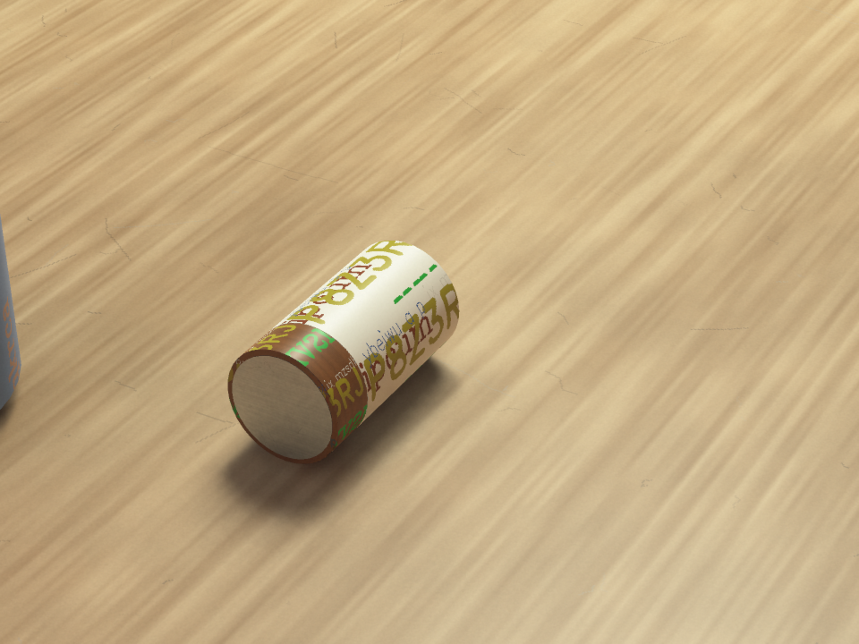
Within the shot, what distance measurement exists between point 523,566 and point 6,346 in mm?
148

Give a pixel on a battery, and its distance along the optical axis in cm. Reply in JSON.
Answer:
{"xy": [343, 351], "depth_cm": 54.7}

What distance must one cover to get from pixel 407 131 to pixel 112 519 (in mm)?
214

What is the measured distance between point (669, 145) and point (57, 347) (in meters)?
0.210

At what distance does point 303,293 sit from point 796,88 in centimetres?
20.0

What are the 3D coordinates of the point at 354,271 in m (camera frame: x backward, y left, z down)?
(-0.574, 0.019, -0.013)

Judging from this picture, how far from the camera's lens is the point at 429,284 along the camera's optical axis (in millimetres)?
577

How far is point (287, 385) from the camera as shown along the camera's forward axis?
0.545 metres

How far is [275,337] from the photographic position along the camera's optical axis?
548mm

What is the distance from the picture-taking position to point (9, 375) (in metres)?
0.573

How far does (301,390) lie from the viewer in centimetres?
54.3

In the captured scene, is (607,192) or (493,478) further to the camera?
(607,192)

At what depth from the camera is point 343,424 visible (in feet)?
1.787

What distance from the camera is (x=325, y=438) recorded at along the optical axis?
54.7 centimetres

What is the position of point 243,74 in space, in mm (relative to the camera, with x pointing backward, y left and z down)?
(-747, 63, -84)

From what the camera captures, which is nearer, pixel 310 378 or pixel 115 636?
pixel 115 636

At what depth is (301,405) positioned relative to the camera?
0.545 metres

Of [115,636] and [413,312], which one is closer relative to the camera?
[115,636]
